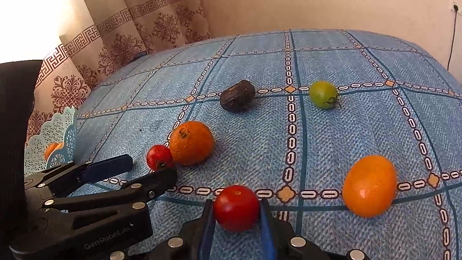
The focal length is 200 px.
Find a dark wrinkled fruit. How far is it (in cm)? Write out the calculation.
Position in the image: (235, 99)
Opposite edges: (222, 107), (255, 88)
Span in the image = √((255 − 222)² + (107 − 88)²) = 38 px
Physical span ≈ 3.8 cm
Depth = focal length × physical span / span in the image = 200 × 3.8 / 38 = 20.0 cm
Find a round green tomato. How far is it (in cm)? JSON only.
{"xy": [322, 91], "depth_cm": 16.4}
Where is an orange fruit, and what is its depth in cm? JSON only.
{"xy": [368, 192], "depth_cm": 9.3}
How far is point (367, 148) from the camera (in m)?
0.14
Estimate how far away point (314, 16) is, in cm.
74.4
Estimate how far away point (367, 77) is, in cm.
18.7
